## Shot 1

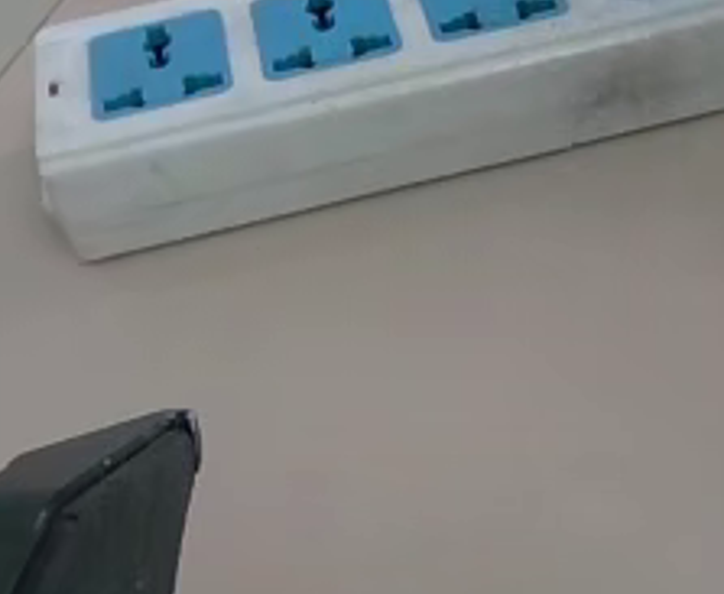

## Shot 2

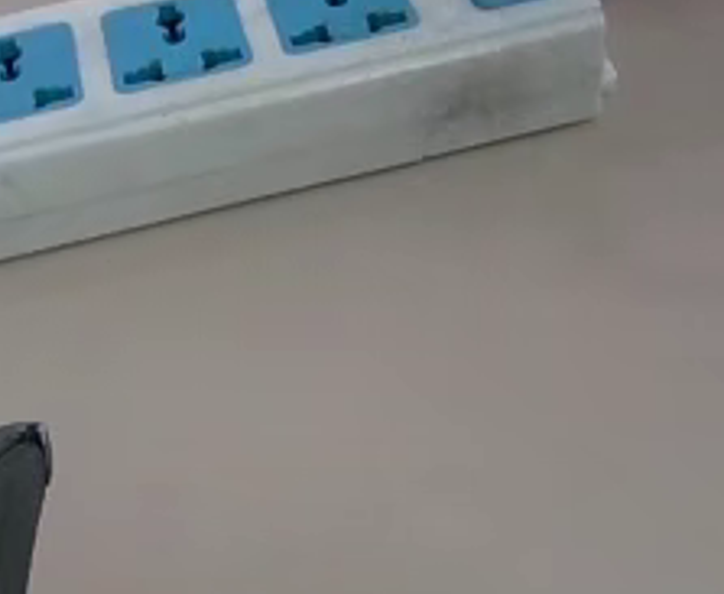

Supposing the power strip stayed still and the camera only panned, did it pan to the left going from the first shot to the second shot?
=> no
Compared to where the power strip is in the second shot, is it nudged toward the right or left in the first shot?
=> right
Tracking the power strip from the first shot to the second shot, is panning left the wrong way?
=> no
